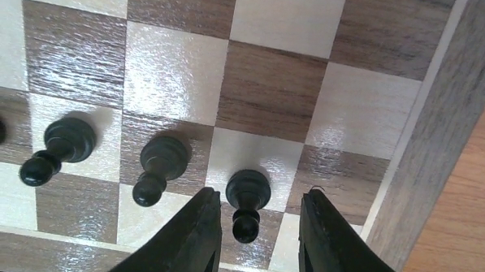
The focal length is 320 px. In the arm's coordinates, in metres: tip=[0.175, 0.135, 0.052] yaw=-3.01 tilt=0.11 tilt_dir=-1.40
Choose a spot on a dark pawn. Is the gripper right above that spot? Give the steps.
Dark pawn: pixel (246, 191)
Where the gripper would land: (264, 181)
Gap right in the image ≈ -0.006 m
Gap up in the image ≈ -0.002 m
Image right, in the arm's axes = (cos(yaw), sin(yaw)) = (cos(-3.01), sin(-3.01)) = (-0.991, -0.131)
Image up, in the arm's axes = (-sin(yaw), cos(yaw)) = (0.131, -0.991)
Move = gap right × image right + gap up × image up = -0.006 × (-0.991, -0.131) + (-0.002) × (0.131, -0.991) = (0.006, 0.003) m
New position = tip + move = (0.175, 0.135) + (0.006, 0.003) = (0.181, 0.138) m
Distance to move = √(0.006² + 0.003²) = 0.007 m
Lined up (within 0.02 m)? 0.007 < 0.02, so yes
